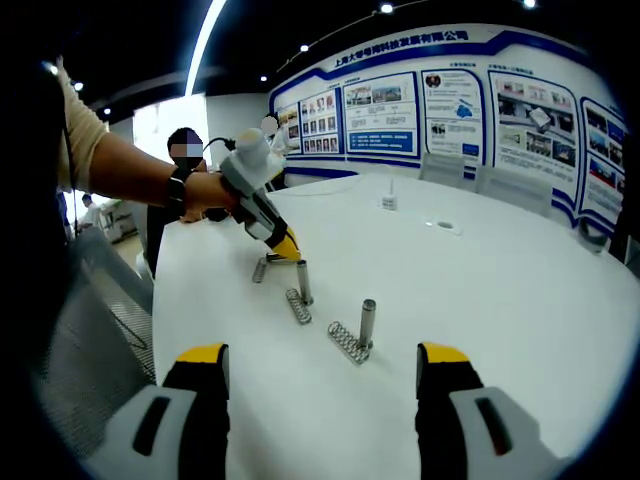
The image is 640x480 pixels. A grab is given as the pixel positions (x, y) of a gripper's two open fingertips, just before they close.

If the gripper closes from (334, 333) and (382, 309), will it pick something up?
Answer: Yes

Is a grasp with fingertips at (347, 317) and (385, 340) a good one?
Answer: Yes

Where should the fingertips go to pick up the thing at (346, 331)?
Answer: [[347, 316], [376, 346]]

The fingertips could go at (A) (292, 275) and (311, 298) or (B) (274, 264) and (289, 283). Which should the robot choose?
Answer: A

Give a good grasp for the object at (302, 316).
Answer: [[285, 285], [323, 288]]

